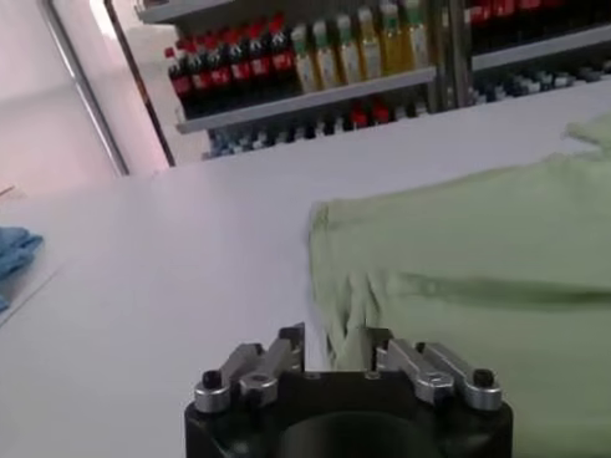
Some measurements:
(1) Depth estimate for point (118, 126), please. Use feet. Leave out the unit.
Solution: 6.9
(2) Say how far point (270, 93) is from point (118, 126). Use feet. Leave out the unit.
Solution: 3.7
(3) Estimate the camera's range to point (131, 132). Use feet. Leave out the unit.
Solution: 7.0
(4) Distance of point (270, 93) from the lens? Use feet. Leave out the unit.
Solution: 4.5
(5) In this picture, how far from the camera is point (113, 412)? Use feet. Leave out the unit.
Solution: 1.0
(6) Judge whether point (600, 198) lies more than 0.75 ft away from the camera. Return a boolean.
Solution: true
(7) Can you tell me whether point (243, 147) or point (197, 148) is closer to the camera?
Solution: point (243, 147)
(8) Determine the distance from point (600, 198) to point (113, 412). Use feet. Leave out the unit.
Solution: 1.5
